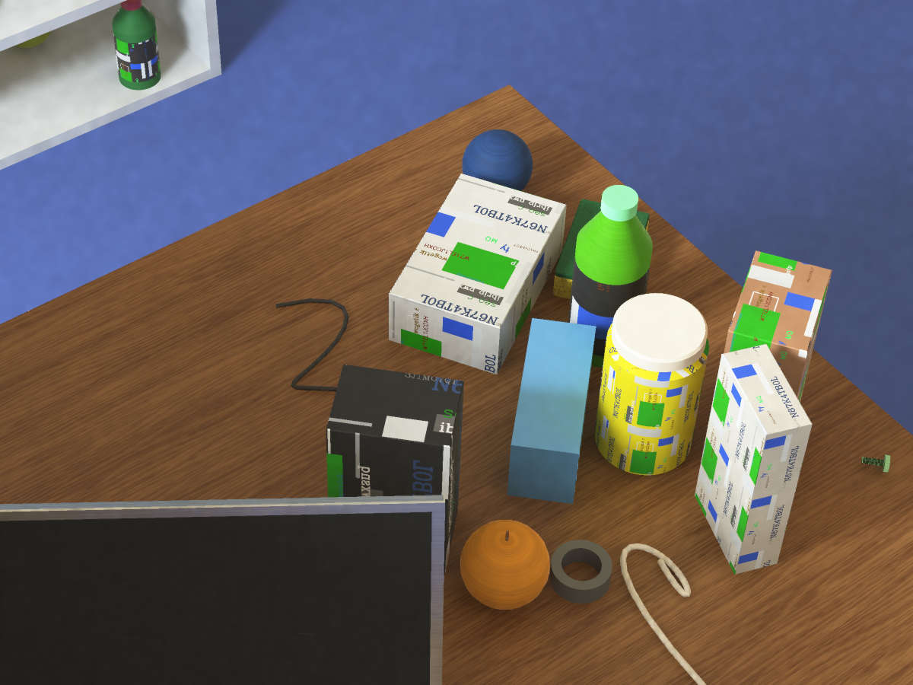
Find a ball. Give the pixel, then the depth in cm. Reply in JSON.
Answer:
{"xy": [498, 159], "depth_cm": 180.8}

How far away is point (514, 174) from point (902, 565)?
1.674 feet

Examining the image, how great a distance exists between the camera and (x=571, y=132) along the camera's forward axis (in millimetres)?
2841

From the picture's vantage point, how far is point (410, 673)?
56.24 inches

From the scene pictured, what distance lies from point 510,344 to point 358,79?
1.265m

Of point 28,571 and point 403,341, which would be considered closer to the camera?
point 28,571

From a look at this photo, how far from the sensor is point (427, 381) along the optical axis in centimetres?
148.6

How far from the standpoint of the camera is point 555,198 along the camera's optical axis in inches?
73.28

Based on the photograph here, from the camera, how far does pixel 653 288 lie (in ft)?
5.855

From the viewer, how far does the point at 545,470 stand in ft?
5.209

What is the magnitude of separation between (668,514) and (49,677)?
0.518m

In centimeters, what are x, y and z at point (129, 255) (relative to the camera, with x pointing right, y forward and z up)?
(-44.2, 264.7, 11.8)

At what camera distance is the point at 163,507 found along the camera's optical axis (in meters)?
1.328

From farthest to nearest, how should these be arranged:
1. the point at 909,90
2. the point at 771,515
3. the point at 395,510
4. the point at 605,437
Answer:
the point at 909,90
the point at 605,437
the point at 771,515
the point at 395,510

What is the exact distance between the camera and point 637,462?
161.8cm

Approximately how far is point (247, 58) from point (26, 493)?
1437mm

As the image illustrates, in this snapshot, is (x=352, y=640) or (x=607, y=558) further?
(x=607, y=558)

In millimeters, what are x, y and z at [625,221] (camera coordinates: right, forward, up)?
(139, 1614, 99)
